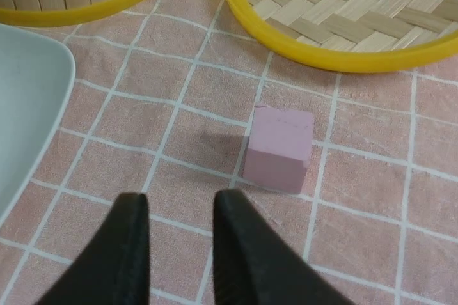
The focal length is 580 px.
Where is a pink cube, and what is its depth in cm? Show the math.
Location: (278, 153)
Endpoints: (271, 188), (287, 110)
Size in pixels = sqrt((287 - 271)^2 + (188 - 110)^2) = 80 px
Actual size ≈ 4.6 cm
Depth = focal length * actual size / size in pixels = 580 * 4.6 / 80 = 33.4 cm
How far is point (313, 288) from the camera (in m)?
0.079
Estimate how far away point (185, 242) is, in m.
0.322
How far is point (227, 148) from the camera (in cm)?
36.2
